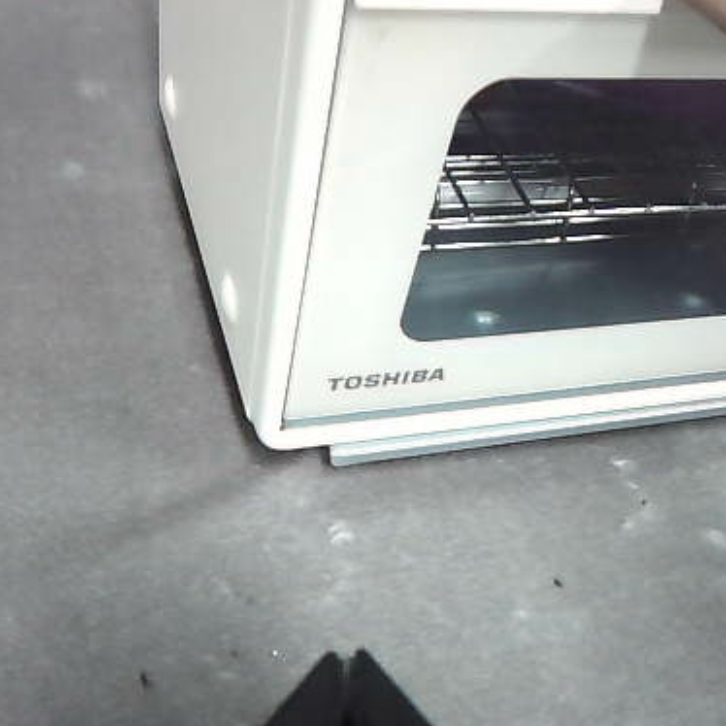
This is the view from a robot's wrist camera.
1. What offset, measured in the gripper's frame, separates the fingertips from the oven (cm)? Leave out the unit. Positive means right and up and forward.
+6.5, +3.5, +30.6
